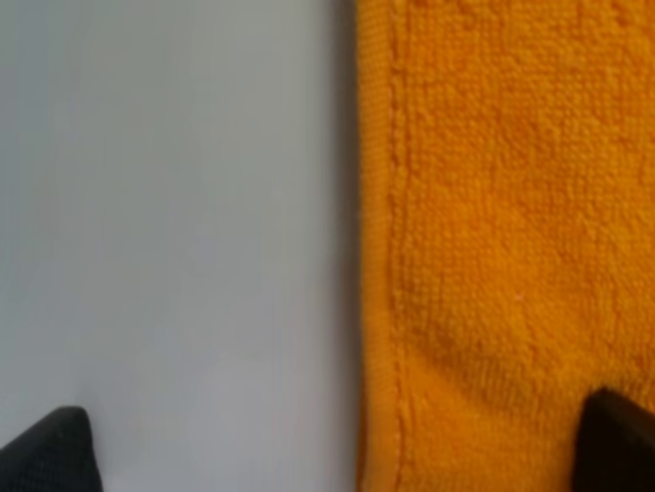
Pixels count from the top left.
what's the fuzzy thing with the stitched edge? It looks like a terry cloth towel.
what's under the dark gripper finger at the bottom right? the orange cloth
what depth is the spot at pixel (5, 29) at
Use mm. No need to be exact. 100 mm
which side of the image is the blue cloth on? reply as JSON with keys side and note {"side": "right", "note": "the cloth is orange, not blue"}
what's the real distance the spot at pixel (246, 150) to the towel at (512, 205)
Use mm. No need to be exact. 45 mm
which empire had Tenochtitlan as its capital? Tenochtitlan was the capital of the Aztec Empire.
